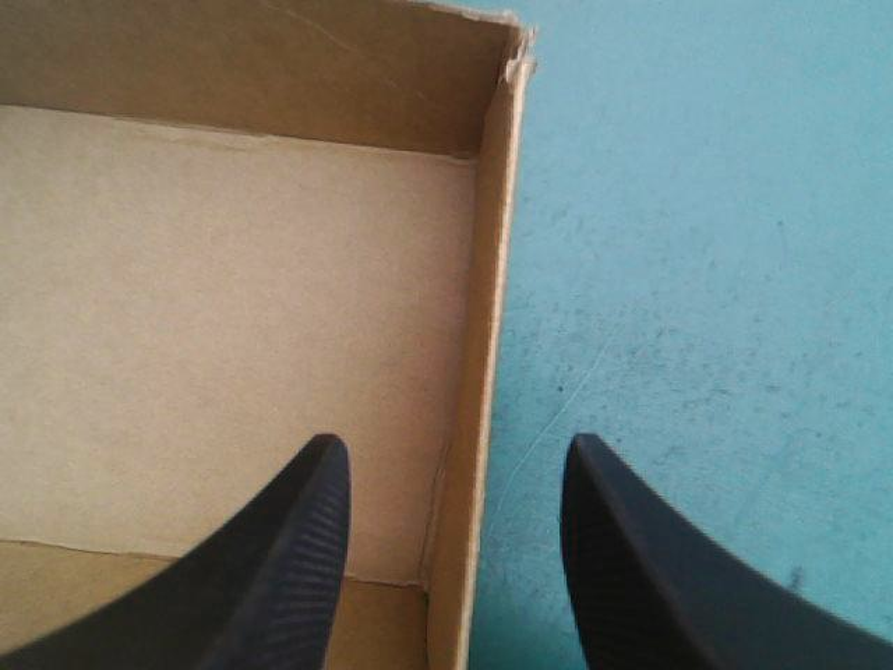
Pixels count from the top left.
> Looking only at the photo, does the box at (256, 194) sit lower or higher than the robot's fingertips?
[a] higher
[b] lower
[a]
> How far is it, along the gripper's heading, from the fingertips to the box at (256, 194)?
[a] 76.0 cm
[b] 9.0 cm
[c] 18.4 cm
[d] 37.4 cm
[c]
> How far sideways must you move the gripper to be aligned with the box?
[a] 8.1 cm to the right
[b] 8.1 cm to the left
[b]
